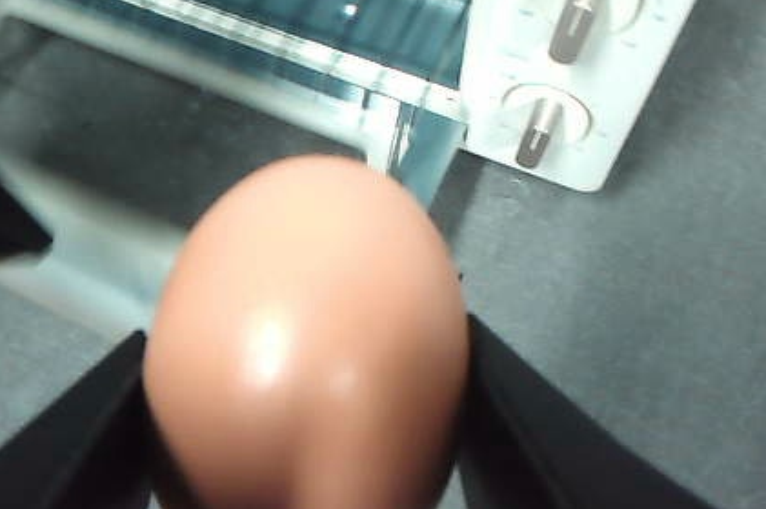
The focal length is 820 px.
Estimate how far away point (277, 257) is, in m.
0.098
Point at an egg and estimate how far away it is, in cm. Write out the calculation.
Position in the image: (308, 349)
Opposite edges: (144, 363), (464, 381)
Size in the image = √((464 - 144)² + (381 - 363)²) = 321 px
Real size ≈ 3.9 cm
Distance from the camera = focal length · real size / size in the image = 820 · 3.9 / 321 = 10.0 cm
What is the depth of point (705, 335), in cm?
36.9
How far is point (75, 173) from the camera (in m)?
0.433
